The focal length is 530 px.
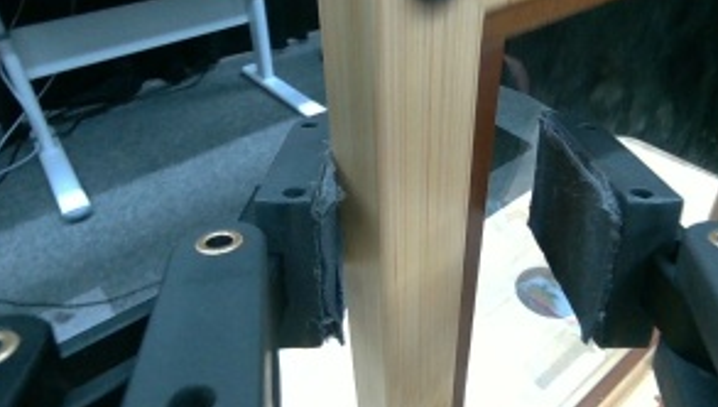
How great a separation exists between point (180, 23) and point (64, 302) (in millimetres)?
978

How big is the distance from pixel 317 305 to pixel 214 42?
2.253 m

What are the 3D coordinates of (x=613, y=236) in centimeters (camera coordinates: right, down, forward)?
(3.7, 0.5, 7.5)

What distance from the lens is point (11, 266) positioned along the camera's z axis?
136.1cm

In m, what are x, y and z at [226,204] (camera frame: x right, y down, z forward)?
(-0.364, 0.001, 1.522)

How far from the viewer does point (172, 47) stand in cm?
206.7

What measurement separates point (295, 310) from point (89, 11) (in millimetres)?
1963

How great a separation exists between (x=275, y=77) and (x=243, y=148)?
0.414 meters

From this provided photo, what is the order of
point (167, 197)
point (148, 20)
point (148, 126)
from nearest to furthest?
point (167, 197) < point (148, 20) < point (148, 126)

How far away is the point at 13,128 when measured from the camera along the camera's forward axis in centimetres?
172.0

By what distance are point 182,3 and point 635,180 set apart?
193.9 centimetres

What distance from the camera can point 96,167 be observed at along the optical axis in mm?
1667

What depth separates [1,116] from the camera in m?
1.792

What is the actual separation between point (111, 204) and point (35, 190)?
0.247 meters

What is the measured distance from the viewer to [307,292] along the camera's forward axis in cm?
8.2

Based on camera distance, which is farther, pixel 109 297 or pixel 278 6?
pixel 278 6

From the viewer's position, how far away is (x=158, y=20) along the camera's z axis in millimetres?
1754

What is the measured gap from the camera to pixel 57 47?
5.275 ft

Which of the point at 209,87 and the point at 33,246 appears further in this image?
the point at 209,87

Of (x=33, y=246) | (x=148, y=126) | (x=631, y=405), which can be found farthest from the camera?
(x=148, y=126)

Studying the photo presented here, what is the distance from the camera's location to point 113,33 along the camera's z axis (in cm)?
168.9

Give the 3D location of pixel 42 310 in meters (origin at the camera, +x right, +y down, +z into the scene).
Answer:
(-0.697, 0.234, 1.257)

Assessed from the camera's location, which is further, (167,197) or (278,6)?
(278,6)
